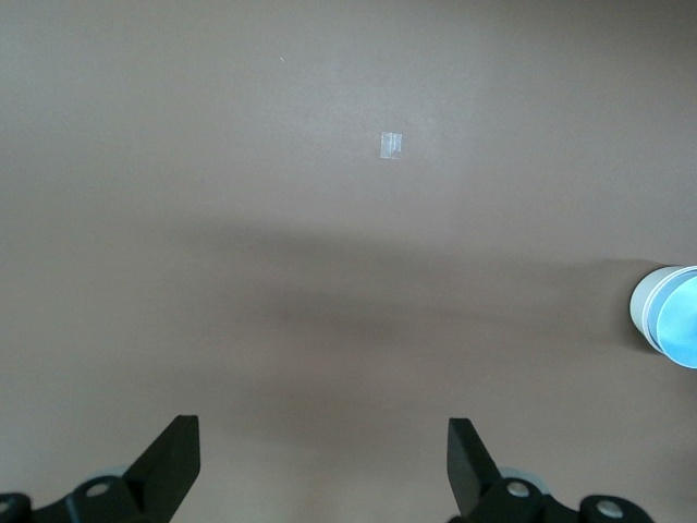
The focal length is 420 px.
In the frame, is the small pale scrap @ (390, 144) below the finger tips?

no

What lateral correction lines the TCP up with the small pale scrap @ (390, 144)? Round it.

right: 6 cm

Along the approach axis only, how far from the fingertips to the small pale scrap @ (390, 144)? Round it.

about 37 cm

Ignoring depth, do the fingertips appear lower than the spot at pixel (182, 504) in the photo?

no

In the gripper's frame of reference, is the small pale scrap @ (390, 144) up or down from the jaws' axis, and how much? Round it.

up: 18 cm

